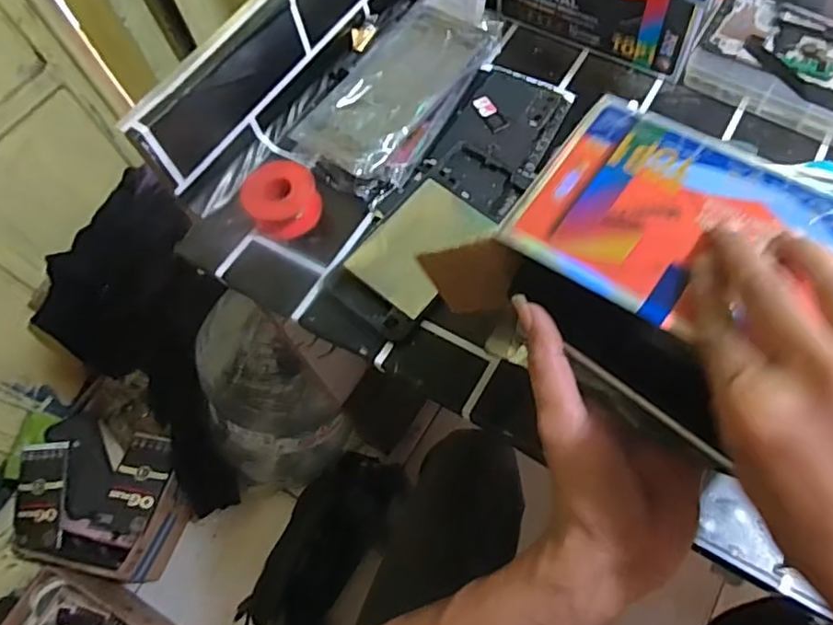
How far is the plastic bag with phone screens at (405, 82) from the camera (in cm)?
49.9
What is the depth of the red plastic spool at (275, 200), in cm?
46.0
